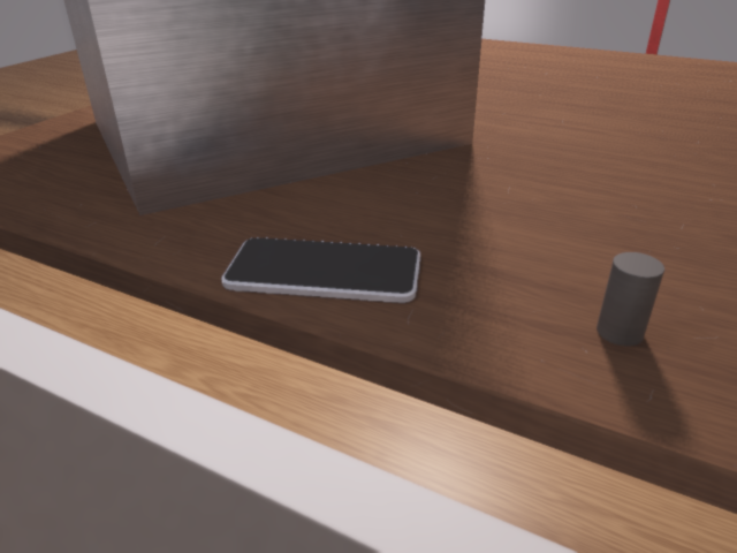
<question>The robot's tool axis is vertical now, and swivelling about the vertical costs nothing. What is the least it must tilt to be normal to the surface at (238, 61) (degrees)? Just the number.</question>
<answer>90</answer>
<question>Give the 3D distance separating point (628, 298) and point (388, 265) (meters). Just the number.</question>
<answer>0.18</answer>
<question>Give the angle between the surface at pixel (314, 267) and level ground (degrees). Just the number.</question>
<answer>0</answer>
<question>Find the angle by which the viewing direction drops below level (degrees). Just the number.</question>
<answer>33</answer>
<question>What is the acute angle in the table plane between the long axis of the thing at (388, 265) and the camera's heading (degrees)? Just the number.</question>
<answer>82</answer>
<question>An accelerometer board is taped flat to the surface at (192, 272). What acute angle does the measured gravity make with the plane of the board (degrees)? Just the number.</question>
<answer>90</answer>
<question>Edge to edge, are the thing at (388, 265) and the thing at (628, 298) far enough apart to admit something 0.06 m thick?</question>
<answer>yes</answer>
